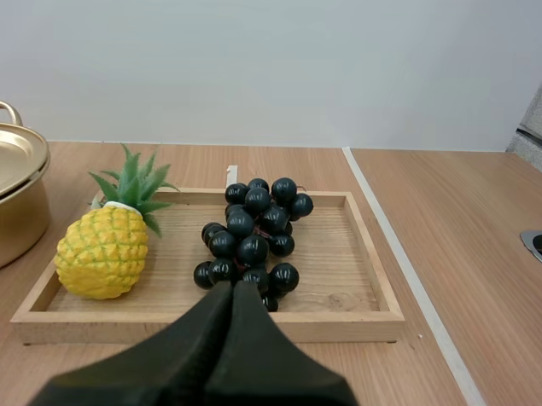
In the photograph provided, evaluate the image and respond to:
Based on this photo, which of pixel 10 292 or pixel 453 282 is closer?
pixel 10 292

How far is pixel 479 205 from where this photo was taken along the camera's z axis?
0.390 meters

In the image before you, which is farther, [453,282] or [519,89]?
[519,89]

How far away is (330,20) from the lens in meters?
0.393

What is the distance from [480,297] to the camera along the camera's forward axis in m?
0.275

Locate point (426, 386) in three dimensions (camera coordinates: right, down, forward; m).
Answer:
(0.101, 0.120, 0.211)

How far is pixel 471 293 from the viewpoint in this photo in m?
0.277

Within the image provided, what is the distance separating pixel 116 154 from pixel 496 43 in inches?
20.27

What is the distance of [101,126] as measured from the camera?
0.457 metres

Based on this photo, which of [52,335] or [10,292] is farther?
[10,292]

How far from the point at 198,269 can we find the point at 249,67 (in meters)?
0.285

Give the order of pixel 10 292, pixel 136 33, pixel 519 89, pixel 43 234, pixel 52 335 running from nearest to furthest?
pixel 52 335 < pixel 10 292 < pixel 43 234 < pixel 136 33 < pixel 519 89

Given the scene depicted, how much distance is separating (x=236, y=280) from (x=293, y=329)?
52 millimetres

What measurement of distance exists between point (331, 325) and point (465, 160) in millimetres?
386

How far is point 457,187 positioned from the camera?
42.0cm

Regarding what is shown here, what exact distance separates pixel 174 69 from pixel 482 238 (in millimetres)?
406

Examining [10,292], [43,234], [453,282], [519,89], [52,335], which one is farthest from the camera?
[519,89]

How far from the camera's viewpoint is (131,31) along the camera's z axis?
389mm

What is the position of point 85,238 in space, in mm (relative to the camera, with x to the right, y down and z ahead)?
(-123, 24, 220)

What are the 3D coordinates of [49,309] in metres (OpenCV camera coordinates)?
(-0.160, 0.077, 0.237)

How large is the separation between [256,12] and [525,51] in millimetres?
352

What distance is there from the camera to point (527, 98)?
1.527 feet

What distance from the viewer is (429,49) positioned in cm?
41.7
